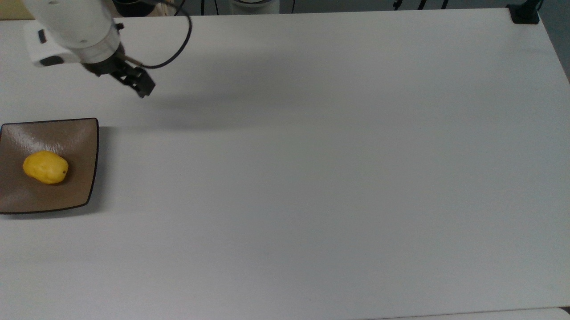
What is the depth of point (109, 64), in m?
0.635
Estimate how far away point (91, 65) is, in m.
0.618
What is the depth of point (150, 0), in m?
0.541
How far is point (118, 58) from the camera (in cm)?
64.1
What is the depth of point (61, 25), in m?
0.496
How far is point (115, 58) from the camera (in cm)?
63.3
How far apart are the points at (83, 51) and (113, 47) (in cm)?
5.0
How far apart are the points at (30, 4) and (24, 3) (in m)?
0.018
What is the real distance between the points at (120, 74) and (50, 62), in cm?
11.2
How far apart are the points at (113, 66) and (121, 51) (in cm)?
2.9
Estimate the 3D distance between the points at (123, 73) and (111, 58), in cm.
5.4
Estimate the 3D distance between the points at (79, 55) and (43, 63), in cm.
5.9
